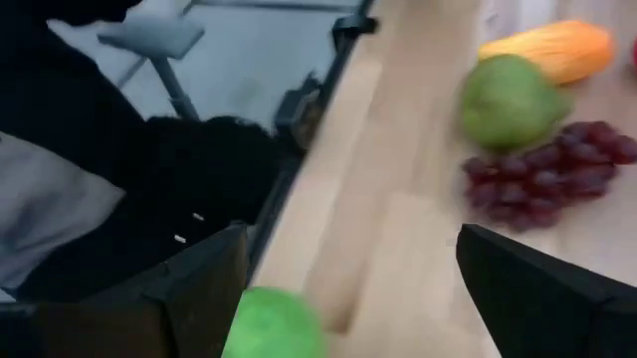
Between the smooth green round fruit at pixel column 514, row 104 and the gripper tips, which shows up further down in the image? the gripper tips
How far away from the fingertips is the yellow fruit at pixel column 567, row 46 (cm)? 31.0
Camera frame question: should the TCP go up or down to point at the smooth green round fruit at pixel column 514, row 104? up
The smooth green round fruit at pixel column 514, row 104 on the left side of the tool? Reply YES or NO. NO
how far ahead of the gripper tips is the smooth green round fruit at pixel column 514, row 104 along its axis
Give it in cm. 16.0
